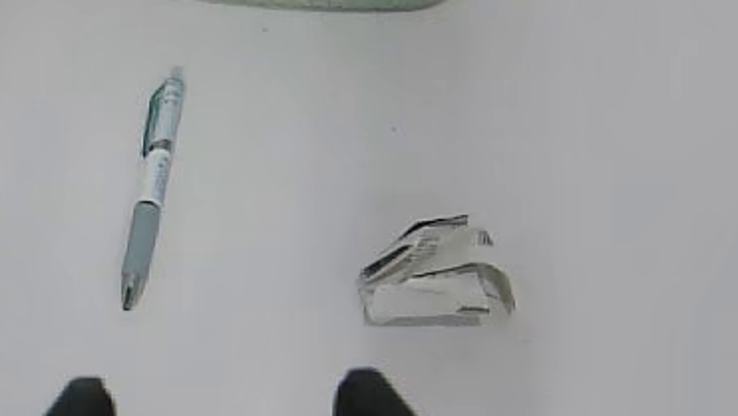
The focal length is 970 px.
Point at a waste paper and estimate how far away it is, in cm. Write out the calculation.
Pixel: (434, 277)
Opposite edges: (361, 270), (504, 270)
Span in pixels = 504 - 361 = 143 px
Real span ≈ 5.7 cm
Distance from the camera = focal length × real span / span in pixels = 970 × 5.7 / 143 = 38.7 cm
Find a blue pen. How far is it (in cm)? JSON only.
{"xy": [154, 182], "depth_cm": 43.6}
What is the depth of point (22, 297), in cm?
40.9
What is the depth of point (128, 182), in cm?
44.7
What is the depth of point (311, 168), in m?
0.449
